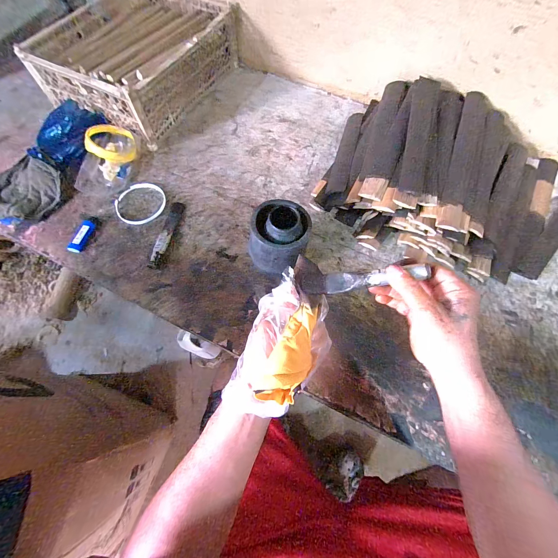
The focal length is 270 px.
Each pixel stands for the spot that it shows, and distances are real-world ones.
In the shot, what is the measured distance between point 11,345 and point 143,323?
0.46 meters

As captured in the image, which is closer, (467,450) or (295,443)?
(467,450)

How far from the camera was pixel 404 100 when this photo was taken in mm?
602

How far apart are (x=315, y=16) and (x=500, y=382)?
861 millimetres

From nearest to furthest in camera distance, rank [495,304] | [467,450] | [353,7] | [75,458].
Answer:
[467,450], [75,458], [495,304], [353,7]

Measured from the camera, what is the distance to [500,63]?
55.7cm

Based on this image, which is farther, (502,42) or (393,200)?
(502,42)

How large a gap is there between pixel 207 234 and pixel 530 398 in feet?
2.10

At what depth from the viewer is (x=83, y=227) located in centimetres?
52.8

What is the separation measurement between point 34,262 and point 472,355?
1362mm

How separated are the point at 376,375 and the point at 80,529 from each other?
57.2cm

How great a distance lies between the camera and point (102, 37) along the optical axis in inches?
25.76

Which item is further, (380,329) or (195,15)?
(195,15)

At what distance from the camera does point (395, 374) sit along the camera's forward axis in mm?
449

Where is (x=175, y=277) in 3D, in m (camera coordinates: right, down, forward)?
(-0.194, -0.002, 0.502)

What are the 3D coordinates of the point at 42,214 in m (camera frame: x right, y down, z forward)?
(-0.474, -0.129, 0.534)

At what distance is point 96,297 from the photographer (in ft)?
3.39

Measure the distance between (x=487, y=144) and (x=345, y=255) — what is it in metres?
0.39

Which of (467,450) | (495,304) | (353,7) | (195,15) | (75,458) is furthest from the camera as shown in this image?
(195,15)

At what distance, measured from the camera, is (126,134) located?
621 mm

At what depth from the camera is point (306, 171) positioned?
0.64 m

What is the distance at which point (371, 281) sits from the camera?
1.008 feet

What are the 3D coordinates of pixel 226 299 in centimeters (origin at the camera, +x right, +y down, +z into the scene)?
(-9.8, 3.9, 49.5)
